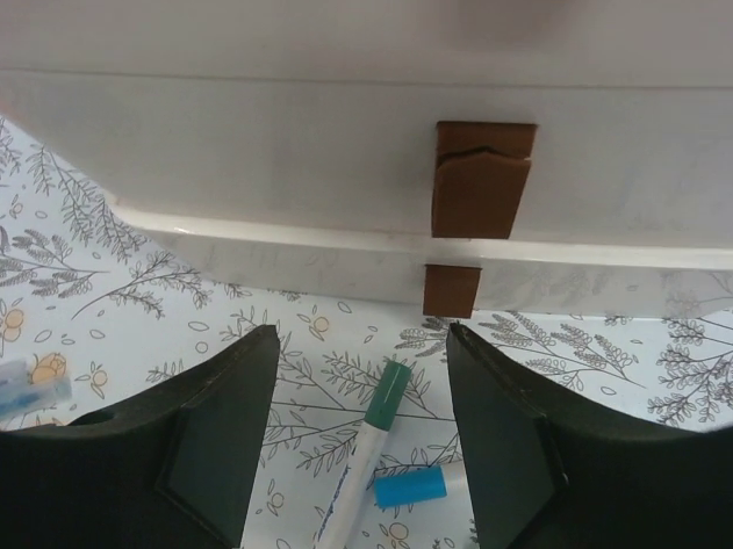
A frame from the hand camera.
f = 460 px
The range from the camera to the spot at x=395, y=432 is 0.210 meters.
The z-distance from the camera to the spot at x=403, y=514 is 0.199 meters.
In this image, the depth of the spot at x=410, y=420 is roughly 0.211 meters.
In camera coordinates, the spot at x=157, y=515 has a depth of 0.066 meters.
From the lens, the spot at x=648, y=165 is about 0.102 meters away.
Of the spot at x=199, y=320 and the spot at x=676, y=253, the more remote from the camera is the spot at x=199, y=320.
